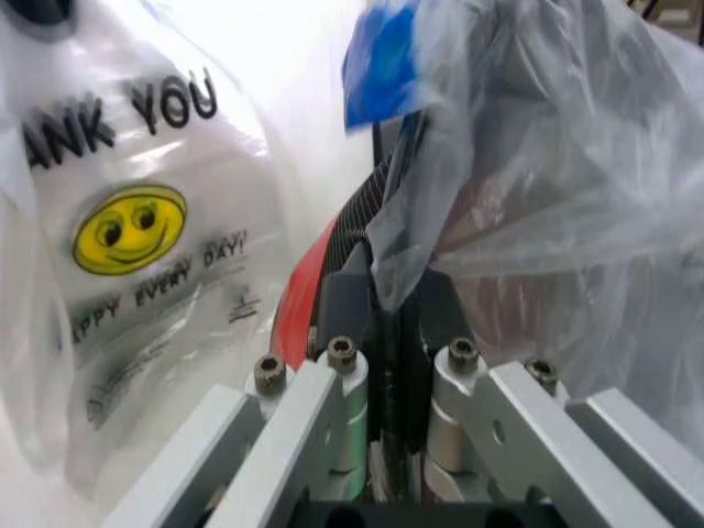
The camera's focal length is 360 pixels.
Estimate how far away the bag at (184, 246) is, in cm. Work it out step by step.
Real size ≈ 26.2 cm
Opposite edges: (25, 246), (287, 246)
Size in pixels = 287 - 25 = 262 px
Depth = focal length × real size / size in pixels = 360 × 26.2 / 262 = 36.0 cm
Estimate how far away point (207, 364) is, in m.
0.486
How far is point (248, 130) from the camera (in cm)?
40.4
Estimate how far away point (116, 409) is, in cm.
41.0
